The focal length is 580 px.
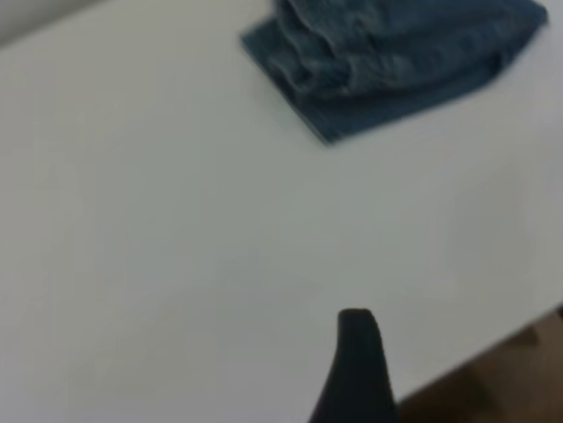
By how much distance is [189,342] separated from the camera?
49.0 centimetres

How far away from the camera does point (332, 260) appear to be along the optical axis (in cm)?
52.0

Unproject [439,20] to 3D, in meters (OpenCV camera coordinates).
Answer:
(0.163, -0.197, 0.610)

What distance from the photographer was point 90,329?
50.1 centimetres

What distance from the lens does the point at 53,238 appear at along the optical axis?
55.1 centimetres

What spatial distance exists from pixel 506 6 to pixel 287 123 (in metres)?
0.266

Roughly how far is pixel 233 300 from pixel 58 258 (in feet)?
0.551

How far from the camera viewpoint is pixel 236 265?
1.718 feet

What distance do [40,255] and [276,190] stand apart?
0.736 feet

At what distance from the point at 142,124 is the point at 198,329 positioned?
0.239 meters

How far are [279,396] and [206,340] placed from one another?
0.250 ft

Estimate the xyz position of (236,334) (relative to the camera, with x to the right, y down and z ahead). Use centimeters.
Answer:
(-3.8, 10.3, 49.0)

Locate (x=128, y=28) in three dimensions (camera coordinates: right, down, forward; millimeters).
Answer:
(-179, -214, 695)

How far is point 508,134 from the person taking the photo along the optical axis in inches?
22.87

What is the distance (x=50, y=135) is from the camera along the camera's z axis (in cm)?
61.5

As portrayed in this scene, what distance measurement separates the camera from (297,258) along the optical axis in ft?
1.716

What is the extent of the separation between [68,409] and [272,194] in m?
0.253

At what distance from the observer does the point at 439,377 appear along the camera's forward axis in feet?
1.521
